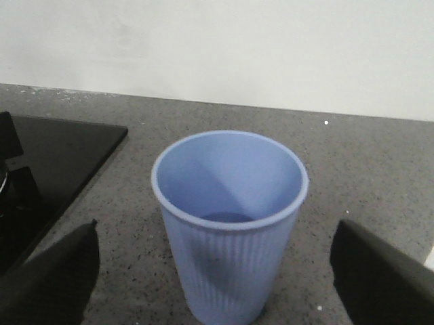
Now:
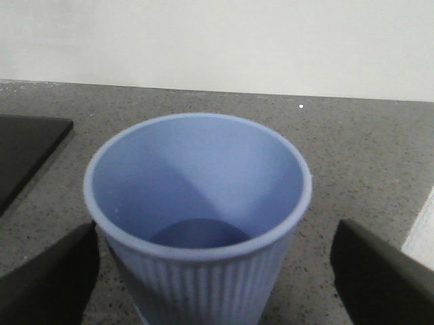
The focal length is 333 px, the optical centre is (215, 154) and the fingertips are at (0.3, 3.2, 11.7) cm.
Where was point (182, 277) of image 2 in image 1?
[215, 242]
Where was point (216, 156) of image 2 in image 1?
[242, 164]
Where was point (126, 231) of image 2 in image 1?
[181, 210]
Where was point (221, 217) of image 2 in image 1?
[243, 211]
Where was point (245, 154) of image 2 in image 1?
[263, 163]
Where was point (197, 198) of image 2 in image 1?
[226, 196]
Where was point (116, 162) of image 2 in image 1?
[168, 165]
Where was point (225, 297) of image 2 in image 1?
[243, 260]
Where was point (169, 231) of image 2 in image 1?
[207, 217]
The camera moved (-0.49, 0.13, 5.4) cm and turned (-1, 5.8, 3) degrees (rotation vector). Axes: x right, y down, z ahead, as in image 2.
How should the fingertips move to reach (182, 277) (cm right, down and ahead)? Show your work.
Same point in image 1: (215, 242)
Lens distortion: small
Corrected for the turn = (215, 242) rotated by (1, -5.8, -3) degrees = (186, 237)
Parallax in y = 237 - 277 = -40 px
Pixels from centre = 237 - 154 = 83 px
Depth = (focal length * move down - pixels from centre * move ahead) / parallax = (333 * 0.13 - 83 * 5.4) / (-40) = (43.29 - 448.2) / (-40) = -404.91 / (-40) = 10.1 cm
Right of the camera = (x - centre x) * depth / focal length = (182 - 215) * 10.1 / 333 = -1.0 cm
Down from the camera = (y - centre y) * depth / focal length = (277 - 154) * 10.1 / 333 = 3.7 cm
Offset = (right, down, depth) - fingertips = (-1.0, 3.7, 10.1) - (0.3, 3.2, 11.7) = (-1.3, 0.5, -1.6) cm
If I closed now, would that point be between the fingertips? yes
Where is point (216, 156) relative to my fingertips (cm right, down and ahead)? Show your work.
Same point in image 1: (242, 164)
Lens distortion: small
Corrected for the turn = (242, 164) rotated by (1, -5.8, -3) degrees = (209, 158)
Parallax in x = 209 - 216 = -7 px, too small to triangulate
Depth by eye ~ 16.4 cm
Right of the camera = (x - centre x) * depth / focal length = (216 - 215) * 16.4 / 333 = 0.0 cm
Down from the camera = (y - centre y) * depth / focal length = (156 - 154) * 16.4 / 333 = 0.1 cm
Offset = (right, down, depth) - fingertips = (0.0, 0.1, 16.4) - (0.3, 3.2, 11.7) = (-0.3, -3.1, 4.7) cm
If I closed now, would that point be between the fingertips? no
